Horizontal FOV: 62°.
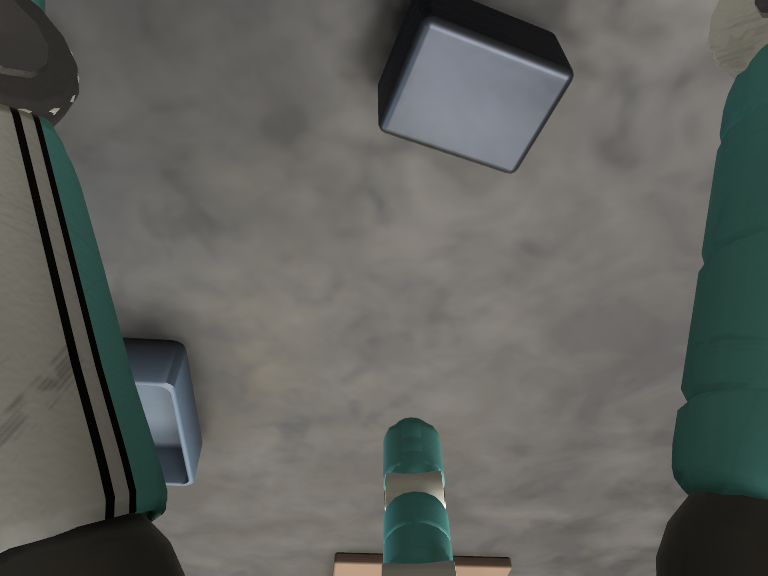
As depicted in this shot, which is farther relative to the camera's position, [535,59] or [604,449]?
[604,449]

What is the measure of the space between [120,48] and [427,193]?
0.116m

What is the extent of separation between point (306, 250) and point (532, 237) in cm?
9.3

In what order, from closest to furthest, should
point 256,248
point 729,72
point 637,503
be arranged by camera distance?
1. point 729,72
2. point 256,248
3. point 637,503

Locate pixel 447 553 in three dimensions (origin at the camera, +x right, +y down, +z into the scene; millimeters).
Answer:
(16, 66, 159)

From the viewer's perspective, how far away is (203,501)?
16.14 inches

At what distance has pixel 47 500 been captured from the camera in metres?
0.042

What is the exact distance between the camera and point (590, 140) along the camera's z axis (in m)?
0.231

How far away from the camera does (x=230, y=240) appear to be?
0.261 m

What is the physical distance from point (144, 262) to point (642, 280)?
0.702 feet

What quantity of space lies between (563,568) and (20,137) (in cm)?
51.9

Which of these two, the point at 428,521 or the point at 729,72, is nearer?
the point at 729,72

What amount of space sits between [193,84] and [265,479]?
10.12 inches

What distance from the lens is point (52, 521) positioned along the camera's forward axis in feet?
0.136

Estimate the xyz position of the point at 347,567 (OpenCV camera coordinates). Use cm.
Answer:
(-2.6, 20.1, 46.1)

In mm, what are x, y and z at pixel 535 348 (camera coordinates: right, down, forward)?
(73, 29, 311)

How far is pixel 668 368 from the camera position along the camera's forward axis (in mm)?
323

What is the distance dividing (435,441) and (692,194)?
0.143 meters

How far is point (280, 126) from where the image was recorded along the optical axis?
0.740 feet

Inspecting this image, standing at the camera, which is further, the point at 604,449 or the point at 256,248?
the point at 604,449

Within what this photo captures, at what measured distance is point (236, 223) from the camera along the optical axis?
25.5 cm

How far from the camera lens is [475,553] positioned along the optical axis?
0.469 m

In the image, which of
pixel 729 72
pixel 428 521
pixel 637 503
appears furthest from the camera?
pixel 637 503
